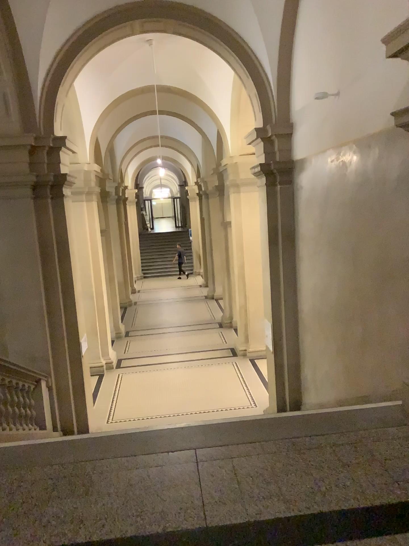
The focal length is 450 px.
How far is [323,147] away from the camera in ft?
15.5

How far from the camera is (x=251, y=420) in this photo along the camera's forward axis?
3051 millimetres

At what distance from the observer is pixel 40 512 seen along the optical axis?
229 cm

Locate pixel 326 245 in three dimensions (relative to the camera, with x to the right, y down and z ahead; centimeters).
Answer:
(132, -29, 498)

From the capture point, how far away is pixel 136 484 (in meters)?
2.46

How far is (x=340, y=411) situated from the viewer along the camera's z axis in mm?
3092

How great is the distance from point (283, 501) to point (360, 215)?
2.77 meters

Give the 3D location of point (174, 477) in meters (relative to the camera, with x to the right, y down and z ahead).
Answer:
(-0.17, 1.13, 2.50)

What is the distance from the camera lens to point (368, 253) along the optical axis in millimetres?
4109

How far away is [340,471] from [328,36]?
3859 mm

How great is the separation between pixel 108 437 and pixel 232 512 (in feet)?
3.61

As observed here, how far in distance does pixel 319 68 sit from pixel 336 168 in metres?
1.00

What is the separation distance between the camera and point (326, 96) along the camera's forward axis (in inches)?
177

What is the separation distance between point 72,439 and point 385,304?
2.77 meters

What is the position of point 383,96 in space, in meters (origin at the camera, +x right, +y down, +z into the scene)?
(1.43, -1.41, 3.64)

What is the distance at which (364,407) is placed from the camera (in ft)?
10.4

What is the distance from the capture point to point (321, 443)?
9.02ft
